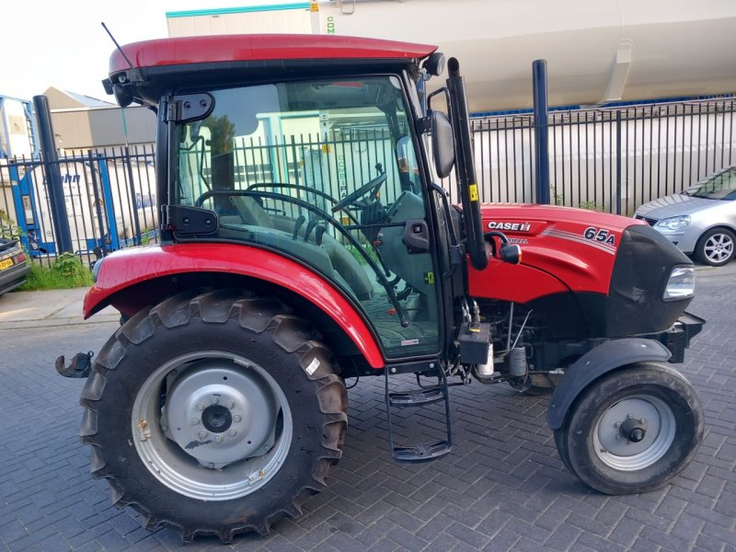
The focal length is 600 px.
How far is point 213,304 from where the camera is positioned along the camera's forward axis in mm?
2957

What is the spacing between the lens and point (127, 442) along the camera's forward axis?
2.97 metres

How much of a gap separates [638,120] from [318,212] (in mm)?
11558

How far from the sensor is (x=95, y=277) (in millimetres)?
3234

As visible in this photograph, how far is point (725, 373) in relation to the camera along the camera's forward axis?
15.6 feet

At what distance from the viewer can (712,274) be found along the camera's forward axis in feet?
27.9

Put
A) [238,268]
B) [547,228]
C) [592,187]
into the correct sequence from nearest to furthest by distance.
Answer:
[238,268], [547,228], [592,187]

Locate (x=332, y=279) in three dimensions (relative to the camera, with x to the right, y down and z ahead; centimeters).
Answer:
(-18, 2, 311)

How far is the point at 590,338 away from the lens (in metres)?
3.47

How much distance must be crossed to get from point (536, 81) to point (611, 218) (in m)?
6.76

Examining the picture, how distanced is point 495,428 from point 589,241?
148 cm

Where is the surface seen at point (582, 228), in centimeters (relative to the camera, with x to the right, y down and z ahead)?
(122, -27, 339)

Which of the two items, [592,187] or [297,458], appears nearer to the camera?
[297,458]

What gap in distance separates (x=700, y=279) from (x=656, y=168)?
16.2ft

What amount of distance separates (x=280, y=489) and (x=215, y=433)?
450 millimetres

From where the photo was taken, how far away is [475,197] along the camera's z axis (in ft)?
9.81

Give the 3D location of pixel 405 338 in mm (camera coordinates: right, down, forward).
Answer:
(203, 339, 3266)

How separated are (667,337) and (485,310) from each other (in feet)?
3.45

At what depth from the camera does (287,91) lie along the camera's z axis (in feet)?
9.69

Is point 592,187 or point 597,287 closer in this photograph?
point 597,287

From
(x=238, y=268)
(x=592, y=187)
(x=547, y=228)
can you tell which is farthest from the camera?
(x=592, y=187)

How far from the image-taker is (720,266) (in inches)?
348

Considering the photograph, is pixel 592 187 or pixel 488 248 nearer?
pixel 488 248
